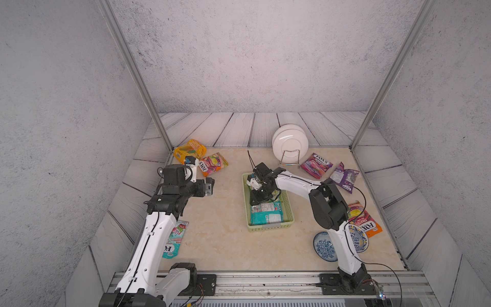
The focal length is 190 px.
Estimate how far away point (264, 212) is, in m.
0.92
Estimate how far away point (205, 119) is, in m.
1.11
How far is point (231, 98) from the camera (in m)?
1.02
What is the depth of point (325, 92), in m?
0.99
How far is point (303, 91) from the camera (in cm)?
98.1
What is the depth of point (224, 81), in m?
0.95
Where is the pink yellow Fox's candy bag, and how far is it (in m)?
(208, 165), 1.121 m
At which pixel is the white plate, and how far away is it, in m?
(290, 142), 1.040 m
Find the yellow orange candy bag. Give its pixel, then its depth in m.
(193, 148), 1.174 m
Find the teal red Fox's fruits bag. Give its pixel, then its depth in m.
(173, 245), 0.825 m
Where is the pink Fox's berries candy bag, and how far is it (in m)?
(315, 166), 1.110 m
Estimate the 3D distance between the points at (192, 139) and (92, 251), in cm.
73.2
